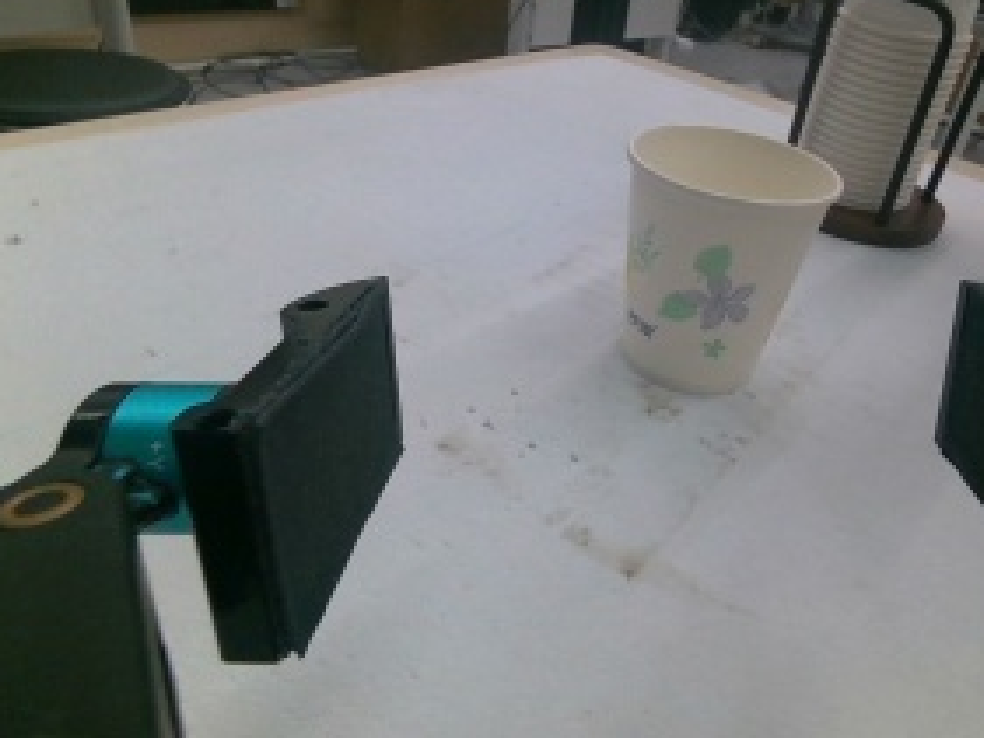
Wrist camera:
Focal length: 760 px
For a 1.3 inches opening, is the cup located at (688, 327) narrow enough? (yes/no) No.
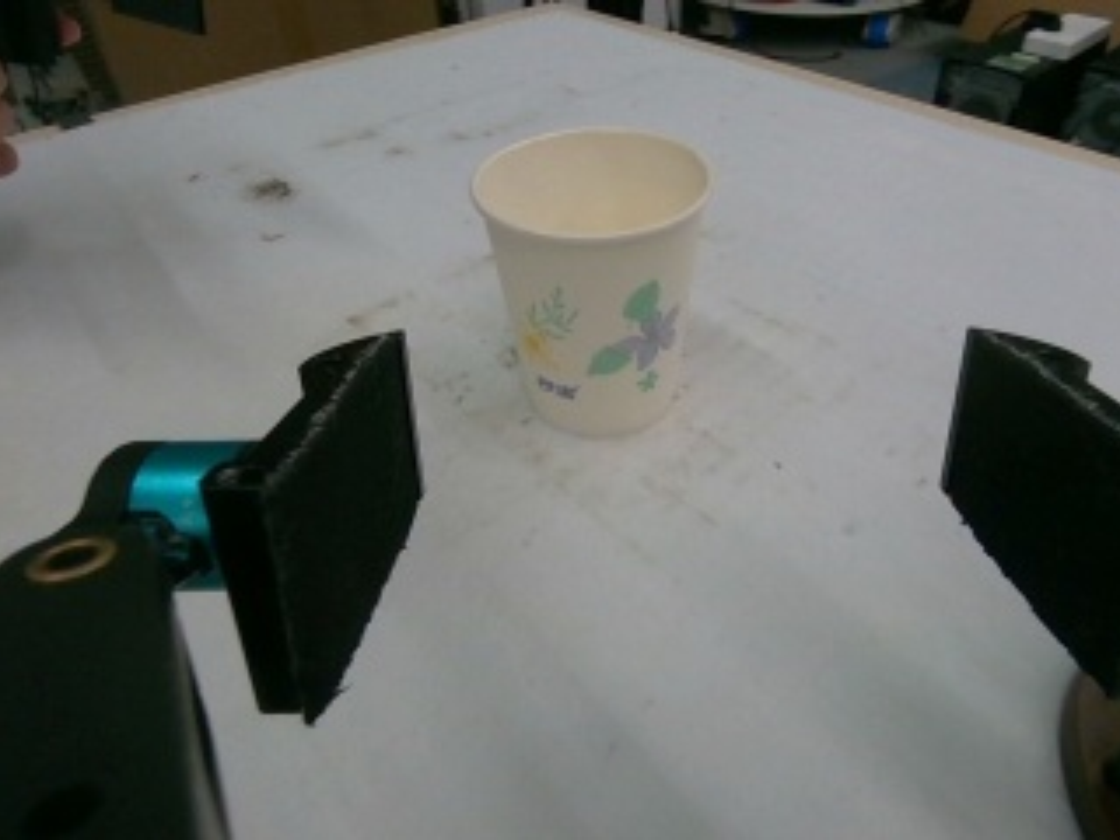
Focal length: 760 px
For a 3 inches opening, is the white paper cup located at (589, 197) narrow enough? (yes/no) Yes.
